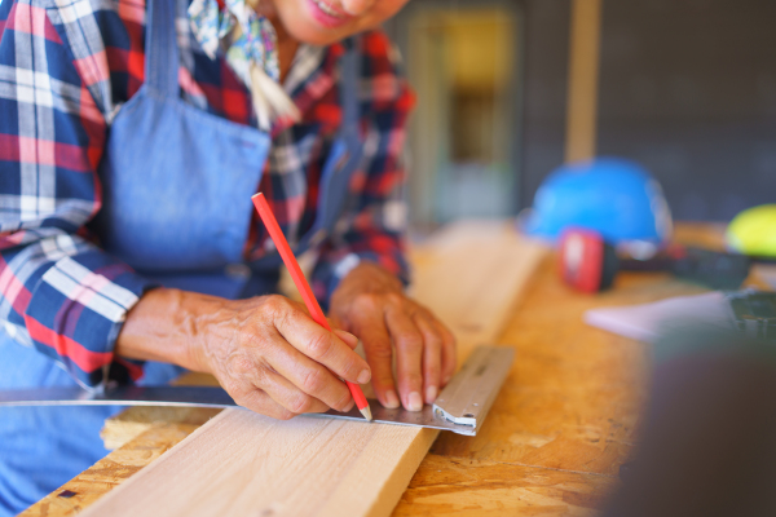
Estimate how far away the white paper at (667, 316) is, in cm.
86.5
